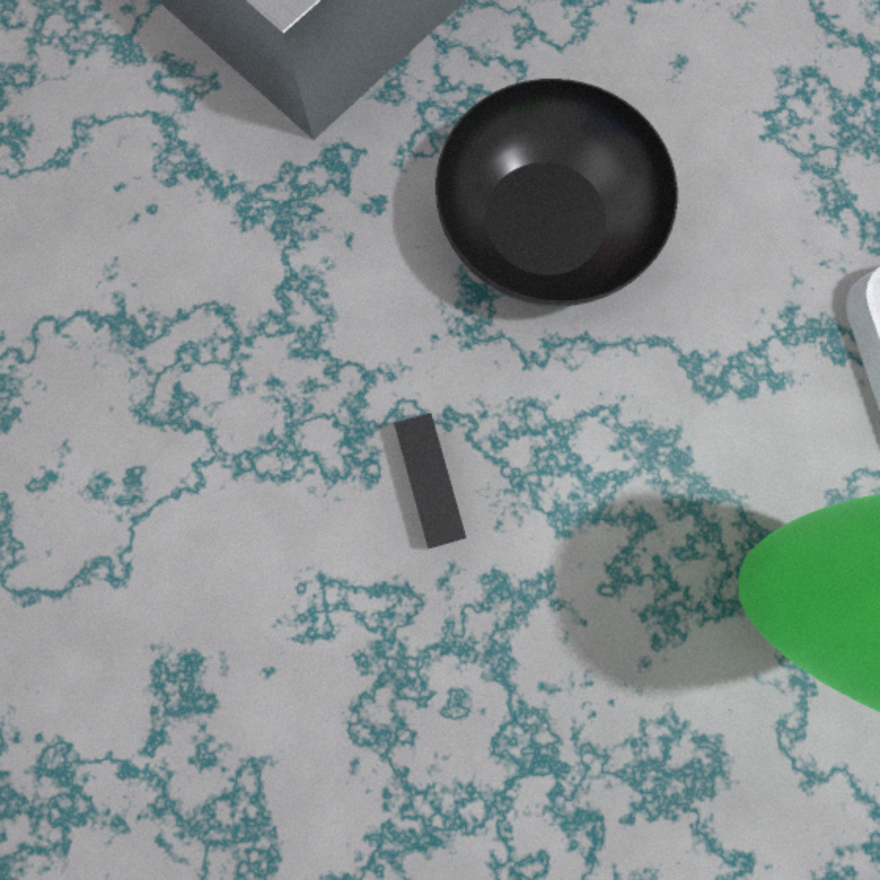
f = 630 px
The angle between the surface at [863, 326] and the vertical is 0 deg.
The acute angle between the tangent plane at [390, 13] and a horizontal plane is 90 deg.
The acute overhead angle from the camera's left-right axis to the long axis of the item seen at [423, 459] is 74 deg.
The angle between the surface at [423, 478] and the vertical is 90 deg.
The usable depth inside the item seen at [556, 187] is 0.029 meters.
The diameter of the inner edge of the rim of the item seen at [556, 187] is 0.116 meters.
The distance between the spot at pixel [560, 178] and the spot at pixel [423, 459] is 0.171 meters.
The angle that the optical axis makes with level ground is 81 deg.
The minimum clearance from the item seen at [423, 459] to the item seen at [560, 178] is 0.067 meters.
